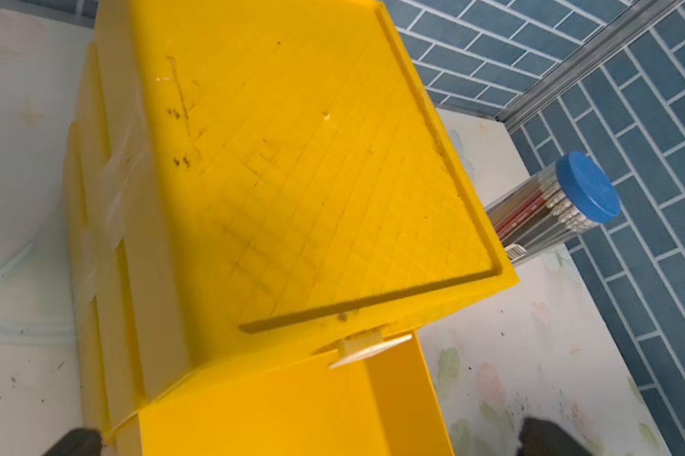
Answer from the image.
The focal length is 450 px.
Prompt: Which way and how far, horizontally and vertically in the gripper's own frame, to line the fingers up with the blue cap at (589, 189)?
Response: 25.4cm right, then 10.7cm down

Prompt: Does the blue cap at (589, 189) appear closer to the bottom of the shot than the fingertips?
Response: no

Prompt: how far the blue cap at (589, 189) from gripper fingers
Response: roughly 40.4cm

